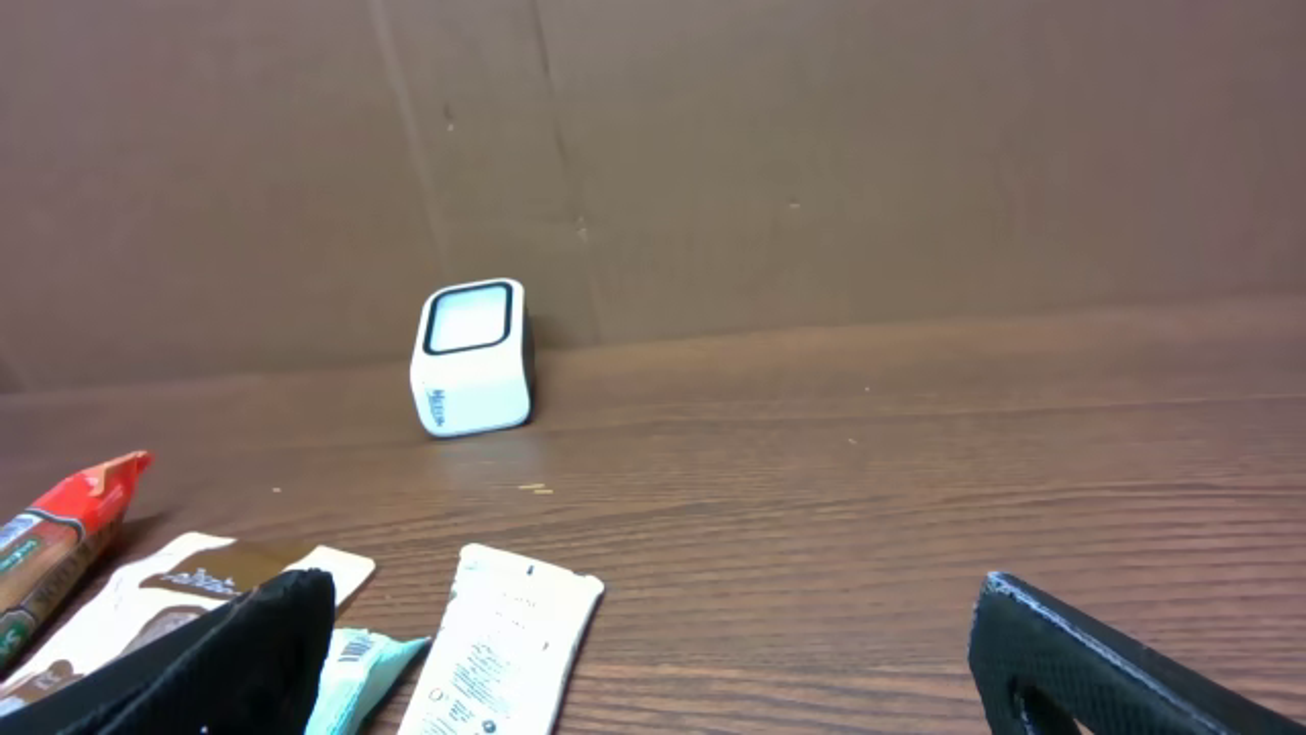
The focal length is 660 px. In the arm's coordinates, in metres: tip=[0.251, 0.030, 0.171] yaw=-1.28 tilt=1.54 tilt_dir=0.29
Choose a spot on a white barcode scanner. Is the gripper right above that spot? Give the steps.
White barcode scanner: at (470, 358)
Going straight down, the gripper lands: below the image
Gap right in the image ≈ -0.161 m
Gap up in the image ≈ 0.395 m
Image right, in the arm's axes = (cos(yaw), sin(yaw)) = (cos(-1.28), sin(-1.28)) = (0.287, -0.958)
Image up, in the arm's axes = (-sin(yaw), cos(yaw)) = (0.958, 0.287)
Move = gap right × image right + gap up × image up = -0.161 × (0.287, -0.958) + 0.395 × (0.958, 0.287) = (0.332, 0.268) m
Target = tip + move = (0.251, 0.030) + (0.332, 0.268) = (0.583, 0.298) m
Distance to move = √(0.332² + 0.268²) = 0.427 m
Lined up (within 0.02 m)? 0.427 ≥ 0.02, so no
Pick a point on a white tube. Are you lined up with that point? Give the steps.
White tube: at (500, 638)
Going straight down, the gripper lands: below the image
Gap right in the image ≈ -0.088 m
Gap up in the image ≈ 0.137 m
Image right, in the arm's axes = (cos(yaw), sin(yaw)) = (cos(-1.28), sin(-1.28)) = (0.287, -0.958)
Image up, in the arm's axes = (-sin(yaw), cos(yaw)) = (0.958, 0.287)
Move = gap right × image right + gap up × image up = -0.088 × (0.287, -0.958) + 0.137 × (0.958, 0.287) = (0.106, 0.124) m
Target = tip + move = (0.251, 0.030) + (0.106, 0.124) = (0.357, 0.154) m
Distance to move = √(0.106² + 0.124²) = 0.163 m
Lined up (within 0.02 m)? 0.163 ≥ 0.02, so no
